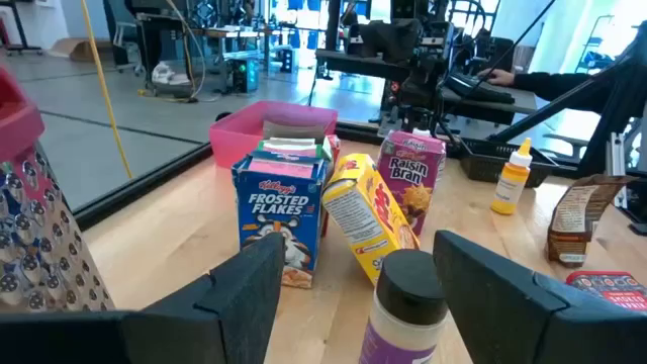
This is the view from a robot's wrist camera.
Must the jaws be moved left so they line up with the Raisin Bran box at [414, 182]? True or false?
false
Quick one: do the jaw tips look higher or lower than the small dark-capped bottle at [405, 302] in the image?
The jaw tips are higher in the image.
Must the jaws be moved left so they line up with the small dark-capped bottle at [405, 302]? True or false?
false
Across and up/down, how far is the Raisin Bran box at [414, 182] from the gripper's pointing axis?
It's 0.097 meters right and 0.077 meters down.
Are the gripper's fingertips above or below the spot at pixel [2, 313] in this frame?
In the frame, the gripper's fingertips are above the spot at pixel [2, 313].
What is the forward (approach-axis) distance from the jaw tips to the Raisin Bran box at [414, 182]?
0.280 meters ahead.
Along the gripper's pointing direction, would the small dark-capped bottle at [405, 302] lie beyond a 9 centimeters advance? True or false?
false
